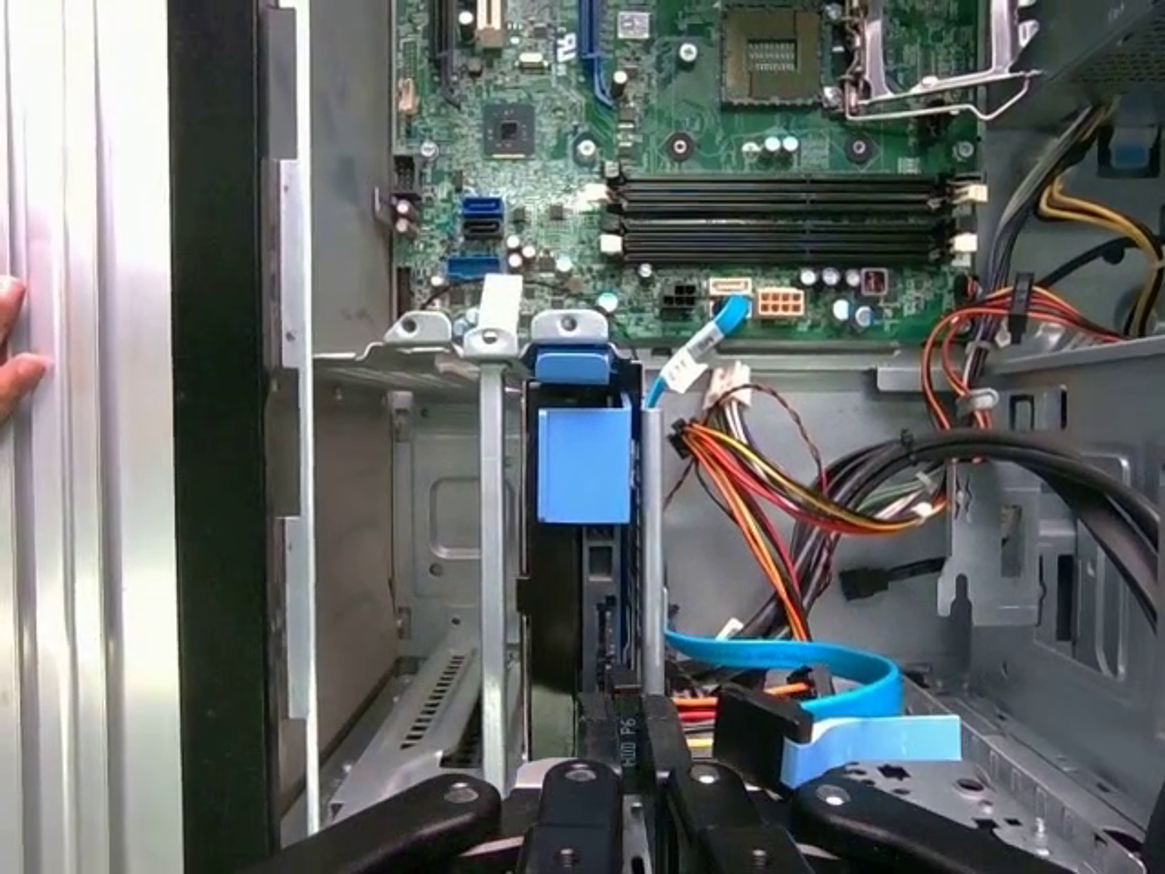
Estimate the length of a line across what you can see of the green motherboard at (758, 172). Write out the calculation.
True size ≈ 24.1 cm
Opposite edges: (395, 172), (974, 172)
Size in the image = 974 - 395 = 579 px
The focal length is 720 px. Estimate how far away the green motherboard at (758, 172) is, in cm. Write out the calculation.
Depth = focal length × true size / size in the image = 720 × 24.1 / 579 = 30.0 cm
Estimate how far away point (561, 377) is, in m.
0.16
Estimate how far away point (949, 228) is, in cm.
28.6
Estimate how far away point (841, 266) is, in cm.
30.0
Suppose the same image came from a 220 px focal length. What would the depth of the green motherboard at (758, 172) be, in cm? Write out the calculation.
Depth = focal length × true size / size in the image = 220 × 24.1 / 579 = 9.2 cm
